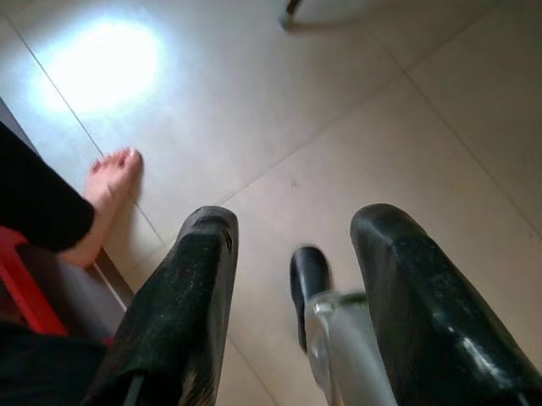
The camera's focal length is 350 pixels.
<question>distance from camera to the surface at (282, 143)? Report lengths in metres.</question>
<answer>0.660</answer>
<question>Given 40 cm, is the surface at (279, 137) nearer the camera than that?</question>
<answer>No.</answer>
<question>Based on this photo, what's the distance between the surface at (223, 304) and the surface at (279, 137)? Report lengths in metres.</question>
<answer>0.605</answer>
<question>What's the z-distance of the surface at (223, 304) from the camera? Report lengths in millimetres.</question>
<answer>75</answer>
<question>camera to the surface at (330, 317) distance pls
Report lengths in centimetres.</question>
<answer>26.3</answer>
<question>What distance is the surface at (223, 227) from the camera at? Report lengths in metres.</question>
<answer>0.082</answer>
